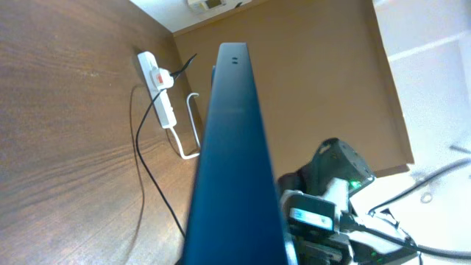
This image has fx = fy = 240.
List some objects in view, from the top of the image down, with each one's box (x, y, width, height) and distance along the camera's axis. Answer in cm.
- brown board: [175, 0, 239, 176], 98.7 cm
- white power strip: [138, 52, 39, 77], 62.0 cm

